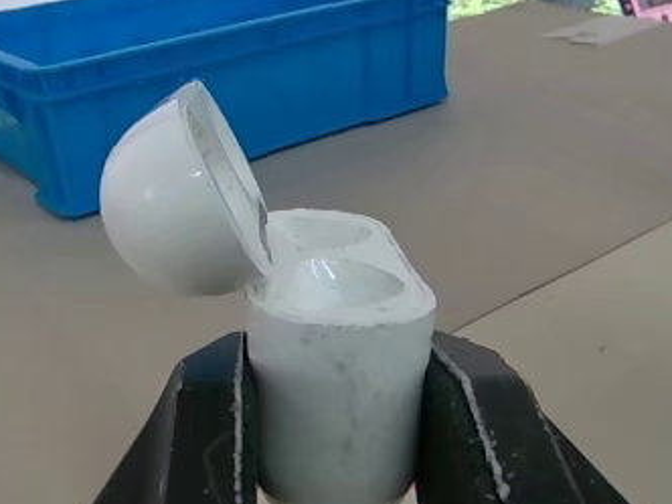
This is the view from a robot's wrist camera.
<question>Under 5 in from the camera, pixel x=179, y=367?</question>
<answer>yep</answer>
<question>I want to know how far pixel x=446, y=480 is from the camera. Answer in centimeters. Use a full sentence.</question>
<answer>The range from the camera to pixel x=446, y=480 is 7.6 cm.</answer>
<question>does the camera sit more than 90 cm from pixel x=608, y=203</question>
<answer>nope</answer>
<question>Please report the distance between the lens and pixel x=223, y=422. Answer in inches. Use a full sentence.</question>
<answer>Pixel x=223, y=422 has a depth from the camera of 2.8 in.</answer>
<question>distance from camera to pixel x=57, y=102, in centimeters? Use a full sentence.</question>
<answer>The range from the camera to pixel x=57, y=102 is 40.2 cm.</answer>
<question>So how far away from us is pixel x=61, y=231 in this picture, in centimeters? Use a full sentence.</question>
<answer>The distance between the lens and pixel x=61, y=231 is 43.4 cm.</answer>
